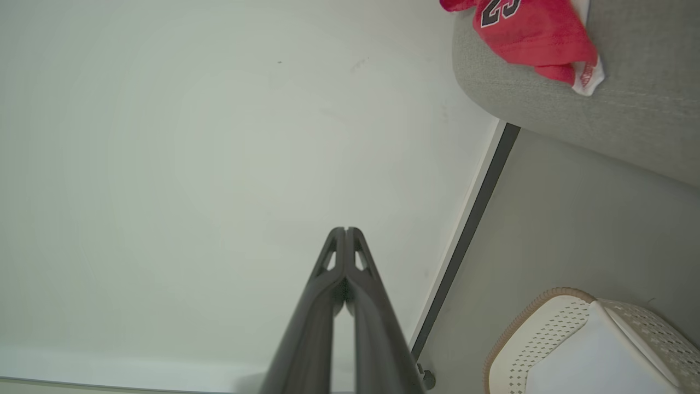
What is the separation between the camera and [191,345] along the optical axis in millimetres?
944

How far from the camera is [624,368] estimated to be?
348 millimetres

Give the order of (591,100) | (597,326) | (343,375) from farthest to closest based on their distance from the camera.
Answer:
(343,375) > (597,326) > (591,100)

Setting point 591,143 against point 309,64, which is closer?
point 591,143

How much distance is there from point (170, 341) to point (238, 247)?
49.7 centimetres

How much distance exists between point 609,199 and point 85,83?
1037 mm

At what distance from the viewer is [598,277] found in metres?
0.451

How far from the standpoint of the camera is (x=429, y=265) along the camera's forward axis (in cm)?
86.5

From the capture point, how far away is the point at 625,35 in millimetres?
141

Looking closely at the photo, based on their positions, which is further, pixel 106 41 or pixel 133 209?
pixel 133 209

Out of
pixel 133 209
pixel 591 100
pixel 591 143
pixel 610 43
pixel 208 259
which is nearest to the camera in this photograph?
pixel 610 43

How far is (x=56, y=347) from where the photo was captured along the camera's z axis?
0.891m

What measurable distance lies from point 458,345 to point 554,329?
44.9 cm

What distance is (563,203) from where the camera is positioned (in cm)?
53.3

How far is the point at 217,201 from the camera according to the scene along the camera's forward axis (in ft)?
2.269

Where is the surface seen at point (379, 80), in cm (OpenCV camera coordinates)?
(6.6, -30.4, 58.9)

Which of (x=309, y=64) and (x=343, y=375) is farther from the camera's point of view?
(x=343, y=375)

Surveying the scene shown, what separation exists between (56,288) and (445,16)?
1.281 m

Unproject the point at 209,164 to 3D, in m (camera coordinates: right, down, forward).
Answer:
(-0.340, -0.129, 0.645)

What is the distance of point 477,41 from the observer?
288 mm

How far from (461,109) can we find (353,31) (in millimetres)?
303

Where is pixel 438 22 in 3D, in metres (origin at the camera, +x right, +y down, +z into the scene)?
(0.185, -0.407, 0.544)

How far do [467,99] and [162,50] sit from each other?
26.22 inches
